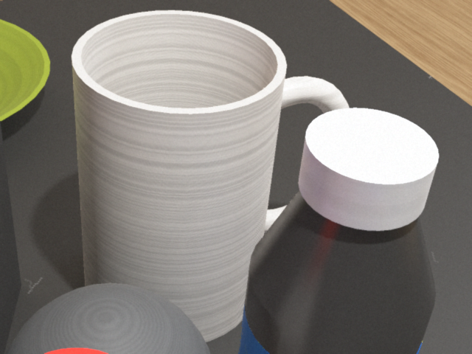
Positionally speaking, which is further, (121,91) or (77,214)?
(77,214)

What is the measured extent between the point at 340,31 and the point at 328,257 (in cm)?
37.8

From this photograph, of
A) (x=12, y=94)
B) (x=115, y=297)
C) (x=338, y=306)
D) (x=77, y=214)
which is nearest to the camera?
(x=338, y=306)

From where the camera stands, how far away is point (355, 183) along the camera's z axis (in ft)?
0.524

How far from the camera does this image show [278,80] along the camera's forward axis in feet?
0.815

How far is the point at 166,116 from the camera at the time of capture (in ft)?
0.749

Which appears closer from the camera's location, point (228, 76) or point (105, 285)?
point (105, 285)

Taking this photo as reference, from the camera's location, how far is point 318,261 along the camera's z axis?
17.3 cm

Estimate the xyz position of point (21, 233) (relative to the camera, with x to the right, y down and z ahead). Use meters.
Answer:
(-0.096, 0.025, 0.336)

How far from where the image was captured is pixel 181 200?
248mm

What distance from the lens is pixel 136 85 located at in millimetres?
295

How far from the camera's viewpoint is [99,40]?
0.269 meters

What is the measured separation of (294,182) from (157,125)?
162 mm

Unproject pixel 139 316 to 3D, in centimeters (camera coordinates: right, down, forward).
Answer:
(-2.8, 4.0, 21.6)

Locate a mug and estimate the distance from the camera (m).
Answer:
(181, 165), 0.239 m

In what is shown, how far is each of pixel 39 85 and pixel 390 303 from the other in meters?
0.271

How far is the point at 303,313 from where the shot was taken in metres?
0.177

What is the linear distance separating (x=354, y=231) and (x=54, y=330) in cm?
9.4
